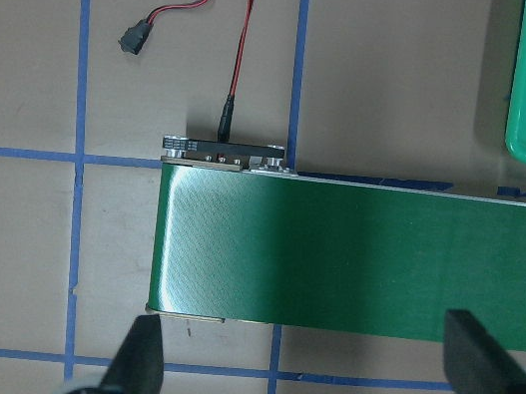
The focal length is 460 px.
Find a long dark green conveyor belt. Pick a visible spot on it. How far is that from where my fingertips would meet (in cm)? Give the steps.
Where the fingertips would meet: pixel (299, 322), depth ≈ 16.0 cm
Long dark green conveyor belt: pixel (314, 253), depth ≈ 45.9 cm
Forward = object depth − fingertip depth = 45.9 − 16.0 = 29.9 cm
Right of the fingertips ≈ 3.9 cm
Down from the fingertips ≈ 3.9 cm
Total distance = √(forward² + right² + down²) = √(29.9² + 3.9² + 3.9²) = 30.4 cm
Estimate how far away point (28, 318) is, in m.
0.541
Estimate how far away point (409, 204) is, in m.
0.455
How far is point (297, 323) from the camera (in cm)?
46.3
